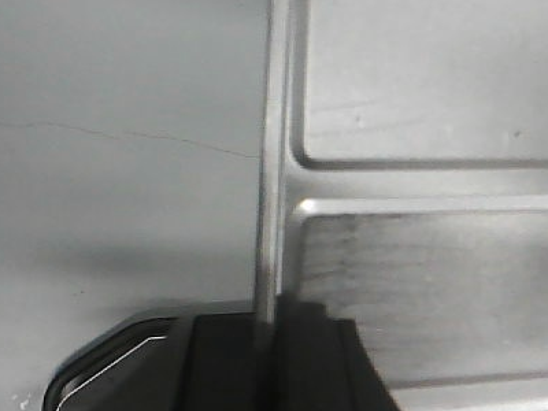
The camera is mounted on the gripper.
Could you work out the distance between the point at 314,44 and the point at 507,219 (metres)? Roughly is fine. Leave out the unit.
0.06

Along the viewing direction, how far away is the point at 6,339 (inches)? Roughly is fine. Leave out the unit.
36

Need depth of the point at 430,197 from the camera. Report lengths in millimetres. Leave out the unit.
151

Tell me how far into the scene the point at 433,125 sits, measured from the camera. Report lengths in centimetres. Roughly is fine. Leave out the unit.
15

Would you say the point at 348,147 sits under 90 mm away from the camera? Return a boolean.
false

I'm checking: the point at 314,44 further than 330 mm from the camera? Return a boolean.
false

